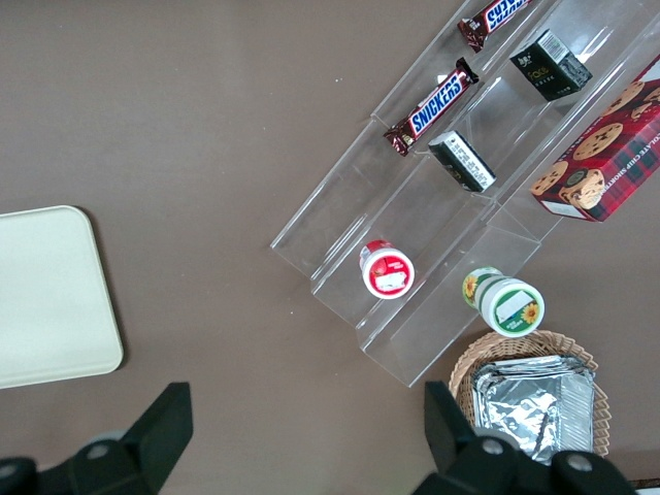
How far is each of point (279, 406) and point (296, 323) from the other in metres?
0.139

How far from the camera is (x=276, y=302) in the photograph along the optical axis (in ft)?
2.005

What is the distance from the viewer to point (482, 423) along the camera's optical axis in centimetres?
60.8

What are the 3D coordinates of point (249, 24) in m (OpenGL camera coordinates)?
(-0.115, 0.290, -0.542)

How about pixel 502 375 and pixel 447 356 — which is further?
pixel 447 356

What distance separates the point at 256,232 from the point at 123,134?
0.222 meters

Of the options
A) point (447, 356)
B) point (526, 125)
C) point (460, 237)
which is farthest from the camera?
point (447, 356)

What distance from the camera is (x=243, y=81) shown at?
0.554 m

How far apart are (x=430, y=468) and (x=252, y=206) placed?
53.7cm

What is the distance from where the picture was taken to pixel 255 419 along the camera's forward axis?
25.28 inches

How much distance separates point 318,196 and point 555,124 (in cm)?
33.1

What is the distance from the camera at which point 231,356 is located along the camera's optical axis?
624 millimetres

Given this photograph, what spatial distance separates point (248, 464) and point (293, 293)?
0.292m

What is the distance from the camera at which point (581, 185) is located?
14.31 inches

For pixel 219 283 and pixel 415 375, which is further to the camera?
pixel 219 283

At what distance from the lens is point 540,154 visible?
1.484 ft

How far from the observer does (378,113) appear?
564 mm

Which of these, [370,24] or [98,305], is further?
[98,305]

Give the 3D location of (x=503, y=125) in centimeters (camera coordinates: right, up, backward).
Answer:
(23.2, 16.5, -57.0)

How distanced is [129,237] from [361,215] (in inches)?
13.13

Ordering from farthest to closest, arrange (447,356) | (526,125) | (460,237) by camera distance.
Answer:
1. (447,356)
2. (526,125)
3. (460,237)

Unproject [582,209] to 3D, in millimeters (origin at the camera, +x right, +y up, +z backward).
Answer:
(216, 30, -362)

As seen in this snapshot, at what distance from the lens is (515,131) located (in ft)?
1.873
